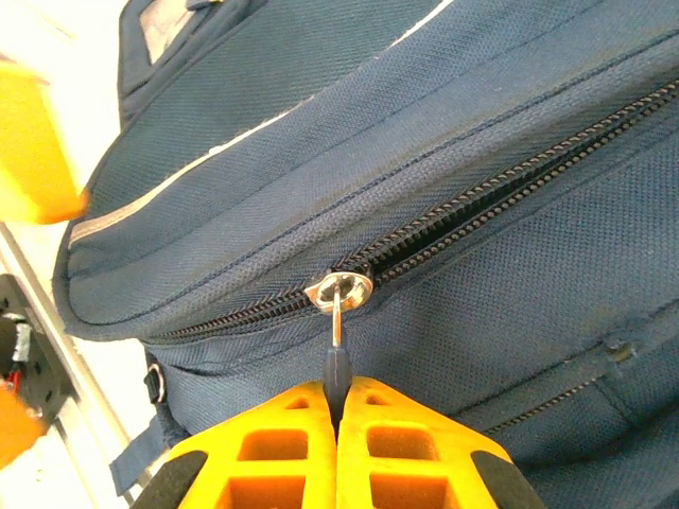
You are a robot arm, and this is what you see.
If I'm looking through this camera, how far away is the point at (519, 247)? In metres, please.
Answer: approx. 0.113m
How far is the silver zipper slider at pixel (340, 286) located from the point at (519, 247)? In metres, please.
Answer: approx. 0.051m
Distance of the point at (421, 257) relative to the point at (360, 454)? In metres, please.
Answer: approx. 0.060m
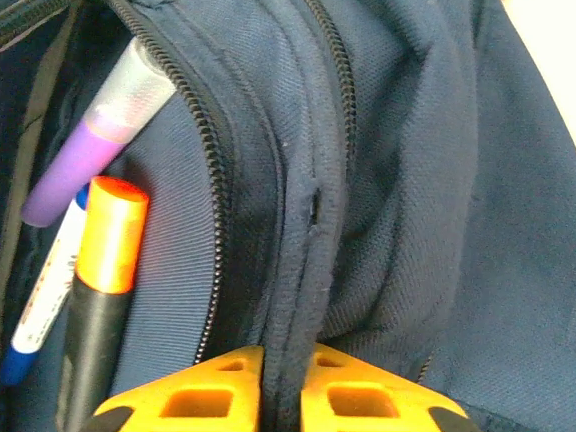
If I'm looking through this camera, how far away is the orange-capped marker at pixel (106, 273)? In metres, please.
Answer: approx. 0.116m
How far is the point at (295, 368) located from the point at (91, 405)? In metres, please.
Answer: approx. 0.096m
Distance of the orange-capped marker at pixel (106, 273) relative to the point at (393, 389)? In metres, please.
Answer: approx. 0.087m
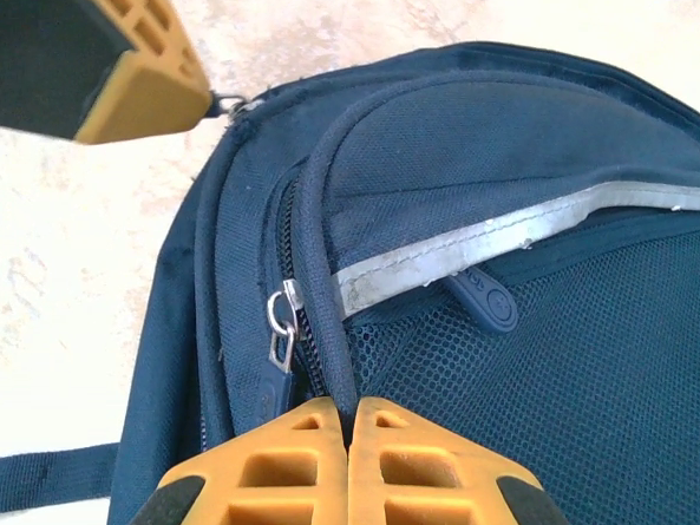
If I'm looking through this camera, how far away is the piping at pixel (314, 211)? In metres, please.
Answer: approx. 0.113m
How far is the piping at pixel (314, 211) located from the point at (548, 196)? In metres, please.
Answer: approx. 0.086m
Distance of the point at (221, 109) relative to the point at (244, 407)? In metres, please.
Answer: approx. 0.102m
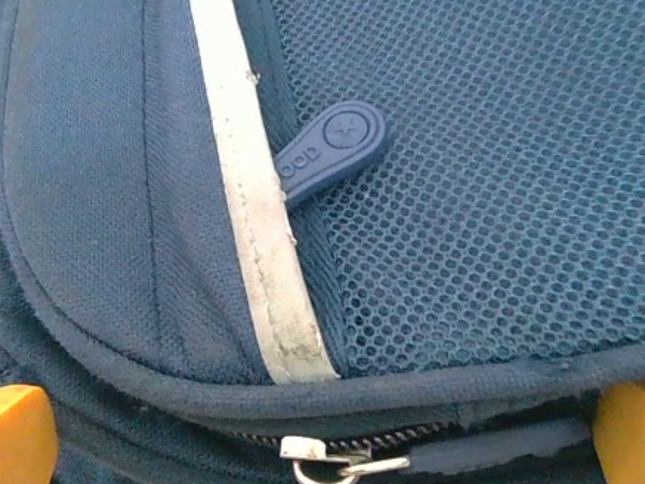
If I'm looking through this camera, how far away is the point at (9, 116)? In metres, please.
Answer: approx. 0.119m
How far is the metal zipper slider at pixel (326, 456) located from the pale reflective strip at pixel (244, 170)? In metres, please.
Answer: approx. 0.048m
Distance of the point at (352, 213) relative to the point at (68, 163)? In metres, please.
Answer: approx. 0.058m
